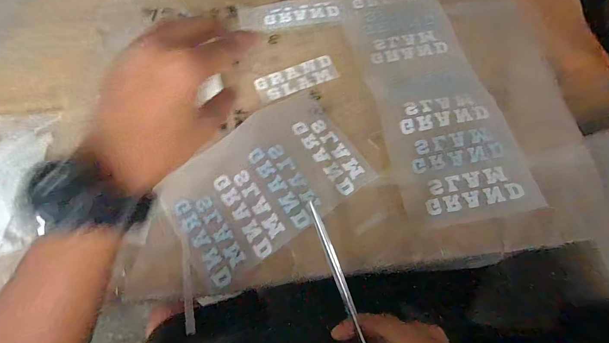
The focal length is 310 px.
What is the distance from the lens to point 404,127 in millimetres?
311

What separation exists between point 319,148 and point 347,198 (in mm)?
57

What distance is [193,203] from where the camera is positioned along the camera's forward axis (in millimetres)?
292

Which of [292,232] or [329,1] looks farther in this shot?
[329,1]

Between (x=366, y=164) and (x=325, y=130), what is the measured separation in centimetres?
5.4

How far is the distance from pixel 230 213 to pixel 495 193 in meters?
0.243

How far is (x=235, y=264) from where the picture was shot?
0.890 feet

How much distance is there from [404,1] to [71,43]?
0.395m

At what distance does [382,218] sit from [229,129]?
17.5 centimetres

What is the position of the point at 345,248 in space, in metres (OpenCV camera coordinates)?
(0.037, 0.069, 0.282)

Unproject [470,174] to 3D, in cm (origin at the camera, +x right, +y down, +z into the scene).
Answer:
(15.7, 0.2, 29.4)

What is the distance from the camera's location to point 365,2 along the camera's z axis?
0.381 metres

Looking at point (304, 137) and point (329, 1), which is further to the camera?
point (329, 1)

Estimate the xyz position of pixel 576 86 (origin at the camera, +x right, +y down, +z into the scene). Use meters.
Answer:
(0.484, -0.150, 0.552)

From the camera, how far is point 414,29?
1.192 ft

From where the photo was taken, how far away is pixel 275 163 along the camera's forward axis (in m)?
0.295

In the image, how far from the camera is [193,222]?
0.935 ft

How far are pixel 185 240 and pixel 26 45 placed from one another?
1.008ft

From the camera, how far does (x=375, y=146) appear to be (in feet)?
1.019

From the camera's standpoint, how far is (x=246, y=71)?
1.129 feet

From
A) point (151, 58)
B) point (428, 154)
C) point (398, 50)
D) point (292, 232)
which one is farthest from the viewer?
point (398, 50)

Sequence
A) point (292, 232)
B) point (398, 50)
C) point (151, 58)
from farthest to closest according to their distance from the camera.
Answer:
point (398, 50), point (292, 232), point (151, 58)

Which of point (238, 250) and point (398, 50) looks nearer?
point (238, 250)
